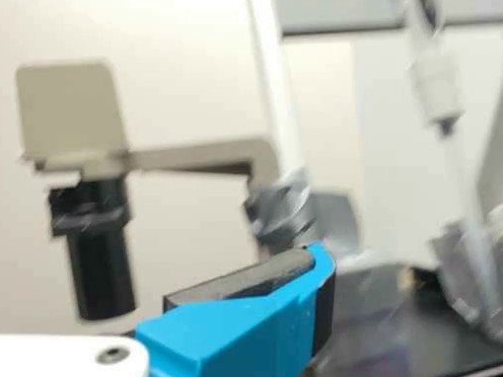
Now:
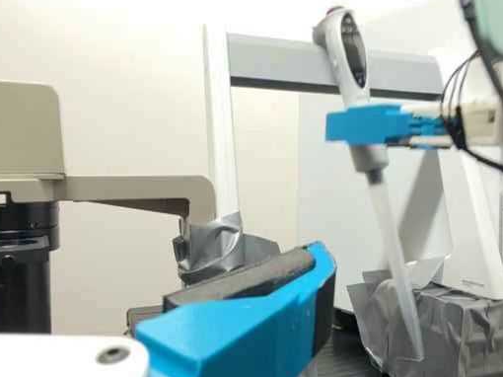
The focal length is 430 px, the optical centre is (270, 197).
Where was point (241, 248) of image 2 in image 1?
[310, 204]
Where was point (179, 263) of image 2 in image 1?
[252, 223]
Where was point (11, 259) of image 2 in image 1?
[90, 231]
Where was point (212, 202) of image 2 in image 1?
[275, 161]
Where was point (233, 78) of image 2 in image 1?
[283, 30]
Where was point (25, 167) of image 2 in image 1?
[92, 144]
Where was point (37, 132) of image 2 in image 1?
[99, 109]
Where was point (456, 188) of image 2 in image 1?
out of view
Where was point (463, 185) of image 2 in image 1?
out of view
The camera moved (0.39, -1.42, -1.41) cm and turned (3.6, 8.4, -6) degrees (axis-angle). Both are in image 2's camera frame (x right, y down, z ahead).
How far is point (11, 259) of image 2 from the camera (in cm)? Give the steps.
Same point in image 1: (90, 231)
Lens distortion: small
Corrected for the turn = (90, 231) rotated by (-3.6, -8.4, 6) degrees = (5, 238)
Shift in y = 238 - 259 = -21 px
Pixels from centre = 238 - 197 = 41 px
Depth = (focal length · move down - pixels from centre · move ahead) / shift = (430 · (-1.42) - 41 · (-1.41)) / (-21) = (-610.6 - (-57.81)) / (-21) = -552.79 / (-21) = 26.3 cm
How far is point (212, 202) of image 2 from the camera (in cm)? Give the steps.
Same point in image 1: (275, 161)
Lens distortion: small
Corrected for the turn = (275, 161) rotated by (-3.6, -8.4, 6) degrees = (214, 185)
Shift in y = 185 - 202 = -17 px
Pixels from centre = 185 - 197 = -12 px
Depth = (focal length · move down - pixels from centre · move ahead) / shift = (430 · (-1.42) - (-12) · (-1.41)) / (-17) = (-610.6 - 16.92) / (-17) = -627.52 / (-17) = 36.9 cm
